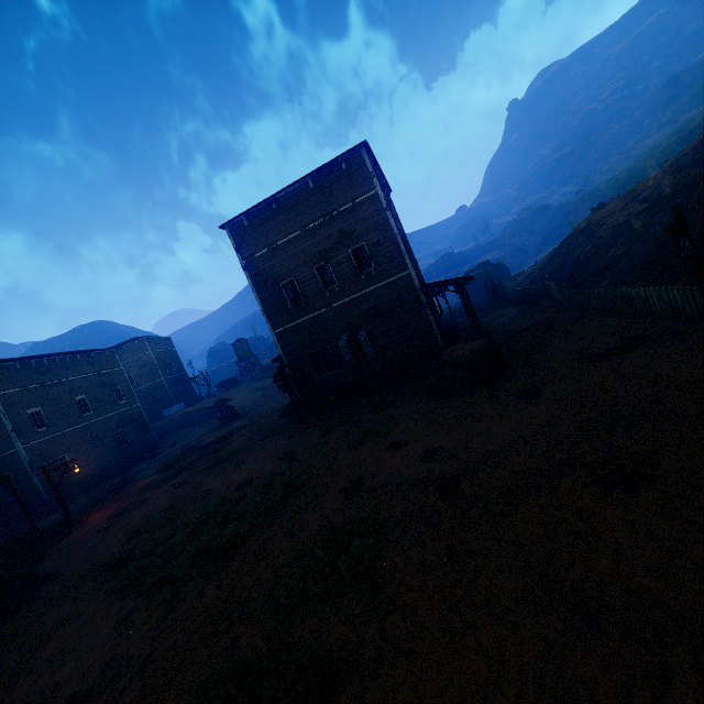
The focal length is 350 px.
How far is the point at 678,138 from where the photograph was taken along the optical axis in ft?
187

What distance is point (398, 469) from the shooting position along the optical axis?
334 inches

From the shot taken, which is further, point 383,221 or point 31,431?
point 31,431

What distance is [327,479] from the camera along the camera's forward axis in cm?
989

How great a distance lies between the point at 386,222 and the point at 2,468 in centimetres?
3042

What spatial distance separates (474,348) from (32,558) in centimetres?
2007

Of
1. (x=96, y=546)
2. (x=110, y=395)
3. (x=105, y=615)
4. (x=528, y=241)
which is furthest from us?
(x=528, y=241)

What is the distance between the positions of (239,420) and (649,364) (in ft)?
93.7

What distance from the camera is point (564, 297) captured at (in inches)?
704

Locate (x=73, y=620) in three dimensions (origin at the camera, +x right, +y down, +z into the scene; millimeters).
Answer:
(-6455, 6226, 8148)

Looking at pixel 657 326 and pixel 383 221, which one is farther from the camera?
pixel 383 221

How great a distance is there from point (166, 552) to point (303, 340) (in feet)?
36.1

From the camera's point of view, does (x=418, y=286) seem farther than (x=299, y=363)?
No

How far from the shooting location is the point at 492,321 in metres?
24.1

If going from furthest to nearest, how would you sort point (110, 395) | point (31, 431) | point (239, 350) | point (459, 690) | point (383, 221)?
1. point (239, 350)
2. point (110, 395)
3. point (31, 431)
4. point (383, 221)
5. point (459, 690)

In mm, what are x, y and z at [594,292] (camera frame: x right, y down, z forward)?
(9755, -2411, 14156)

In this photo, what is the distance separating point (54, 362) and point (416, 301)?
30.3m

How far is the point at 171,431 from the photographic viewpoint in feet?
136

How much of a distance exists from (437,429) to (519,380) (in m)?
3.36

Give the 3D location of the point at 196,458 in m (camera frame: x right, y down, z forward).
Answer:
(-9.65, 6.58, 21.83)

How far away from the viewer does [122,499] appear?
18.9m

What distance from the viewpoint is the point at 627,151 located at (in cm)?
7775

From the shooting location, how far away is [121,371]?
35.4 meters
